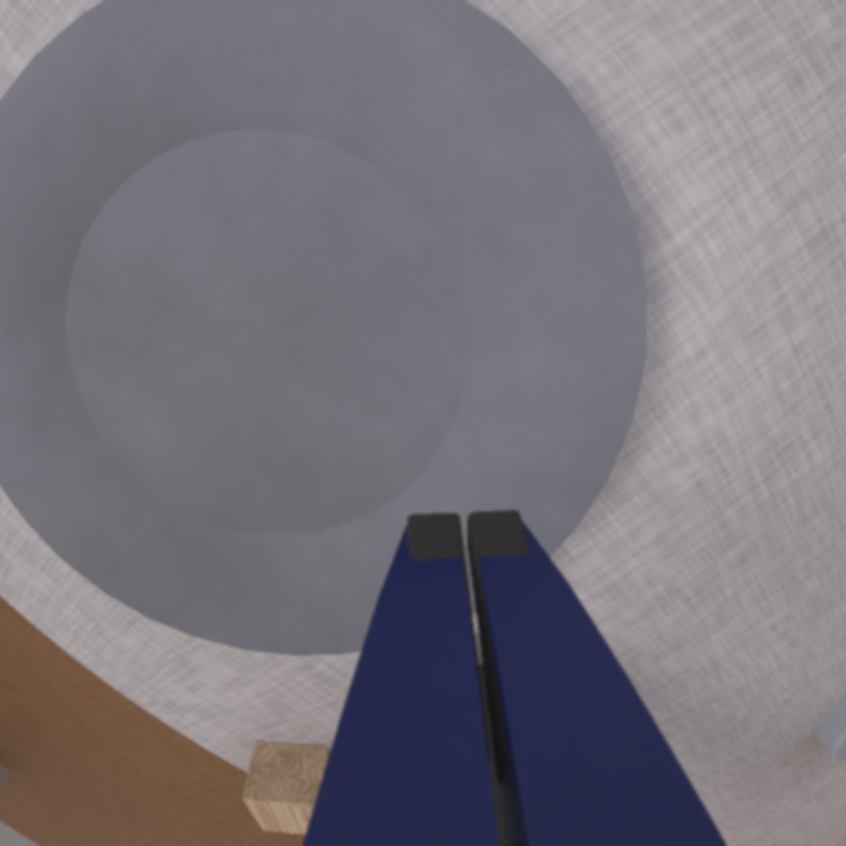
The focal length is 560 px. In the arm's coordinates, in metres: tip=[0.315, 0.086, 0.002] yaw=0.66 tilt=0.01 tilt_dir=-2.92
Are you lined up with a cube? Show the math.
Cube: pixel (284, 785)
Where the gripper would land: (445, 377)
Gap right in the picture ≈ -0.069 m
Gap up in the picture ≈ -0.170 m
Picture right, in the arm's axes = (cos(yaw), sin(yaw)) = (cos(0.66), sin(0.66)) = (0.790, 0.613)
Picture up, in the arm's axes = (-sin(yaw), cos(yaw)) = (-0.613, 0.790)
Move = gap right × picture right + gap up × picture up = -0.069 × (0.790, 0.613) + (-0.170) × (-0.613, 0.790) = (0.050, -0.177) m
Goal = tip + move = (0.315, 0.086) + (0.050, -0.177) = (0.365, -0.091) m
Length of the move = √(0.050² + (-0.177)²) = 0.184 m
Lined up (within 0.02 m)? 0.184 ≥ 0.02, so no
